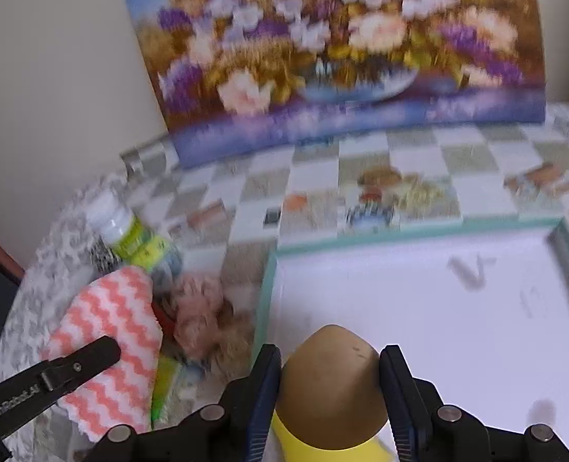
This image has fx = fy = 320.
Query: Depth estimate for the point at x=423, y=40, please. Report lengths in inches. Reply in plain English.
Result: I'd say 13.2 inches.
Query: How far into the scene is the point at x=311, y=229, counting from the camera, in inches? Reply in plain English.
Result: Depth: 13.7 inches.
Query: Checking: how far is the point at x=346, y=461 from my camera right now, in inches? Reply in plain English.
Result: Around 6.3 inches.
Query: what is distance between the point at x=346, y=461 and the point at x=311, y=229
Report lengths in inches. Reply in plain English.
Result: About 9.4 inches.
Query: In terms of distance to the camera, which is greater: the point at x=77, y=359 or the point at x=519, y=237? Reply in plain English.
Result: The point at x=519, y=237 lies farther out.
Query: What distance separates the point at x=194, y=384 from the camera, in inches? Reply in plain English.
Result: That's 10.8 inches.
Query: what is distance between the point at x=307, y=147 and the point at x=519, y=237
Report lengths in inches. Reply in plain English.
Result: The distance is about 12.1 inches.
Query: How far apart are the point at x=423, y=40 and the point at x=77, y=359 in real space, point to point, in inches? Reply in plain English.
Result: That's roughly 18.8 inches.
